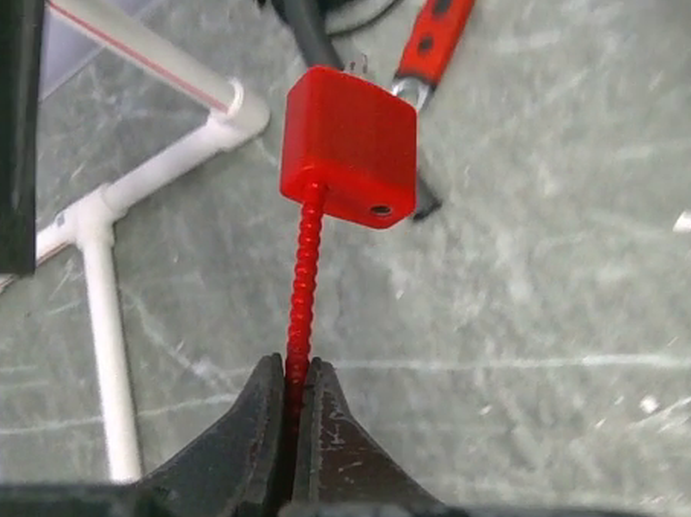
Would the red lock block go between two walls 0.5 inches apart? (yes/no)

no

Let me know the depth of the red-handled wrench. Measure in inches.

approx. 18.3 inches

